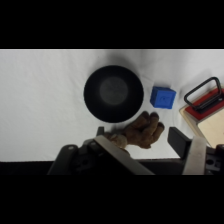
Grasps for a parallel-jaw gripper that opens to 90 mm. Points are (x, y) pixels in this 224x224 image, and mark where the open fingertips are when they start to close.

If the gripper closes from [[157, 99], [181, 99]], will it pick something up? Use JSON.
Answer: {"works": false, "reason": "finger_hits_object"}

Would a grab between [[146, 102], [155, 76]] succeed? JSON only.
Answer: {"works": false, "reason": "slips"}

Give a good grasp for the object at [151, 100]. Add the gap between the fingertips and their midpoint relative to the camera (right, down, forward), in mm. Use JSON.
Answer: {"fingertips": [[160, 110], [162, 83]], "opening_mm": 90, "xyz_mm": [158, -53, 389]}

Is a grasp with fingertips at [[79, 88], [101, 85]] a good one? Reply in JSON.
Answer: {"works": true}

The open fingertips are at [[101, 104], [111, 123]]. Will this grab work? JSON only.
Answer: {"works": false, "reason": "off_balance"}

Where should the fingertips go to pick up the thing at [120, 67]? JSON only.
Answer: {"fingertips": [[82, 91], [100, 93]]}

